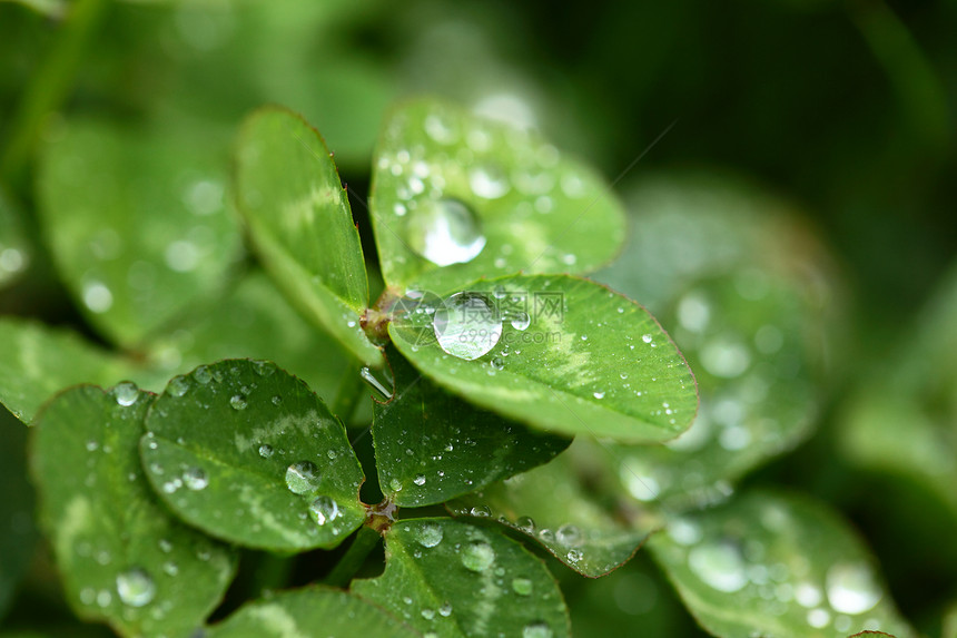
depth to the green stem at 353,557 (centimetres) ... 6
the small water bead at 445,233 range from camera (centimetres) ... 7
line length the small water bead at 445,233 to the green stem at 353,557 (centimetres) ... 2
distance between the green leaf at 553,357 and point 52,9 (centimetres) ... 5
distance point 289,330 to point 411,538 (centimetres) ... 2
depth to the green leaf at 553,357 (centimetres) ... 6
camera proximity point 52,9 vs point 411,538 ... point 411,538
